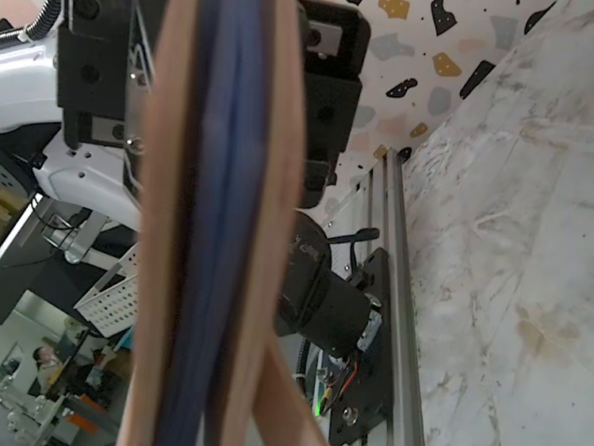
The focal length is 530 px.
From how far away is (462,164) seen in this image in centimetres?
54.8

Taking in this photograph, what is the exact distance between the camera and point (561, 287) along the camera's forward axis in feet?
1.114

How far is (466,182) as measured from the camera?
0.520 m

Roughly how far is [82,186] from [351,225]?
372mm

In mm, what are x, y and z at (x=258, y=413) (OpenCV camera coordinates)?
(-6, 29, 92)

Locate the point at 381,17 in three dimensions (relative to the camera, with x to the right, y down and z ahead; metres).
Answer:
(0.109, -0.249, 0.669)

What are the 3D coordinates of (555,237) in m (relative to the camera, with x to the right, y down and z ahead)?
(0.179, 0.008, 0.368)

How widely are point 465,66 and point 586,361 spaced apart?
18.44 inches

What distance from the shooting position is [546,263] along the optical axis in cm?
36.4

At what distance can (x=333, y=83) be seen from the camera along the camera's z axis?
0.174 m

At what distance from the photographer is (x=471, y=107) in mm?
609

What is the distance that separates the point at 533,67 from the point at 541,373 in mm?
328

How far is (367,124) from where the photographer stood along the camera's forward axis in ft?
2.446

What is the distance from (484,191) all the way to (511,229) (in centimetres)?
6.9

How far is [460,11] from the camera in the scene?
648mm

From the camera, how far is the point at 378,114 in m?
0.735
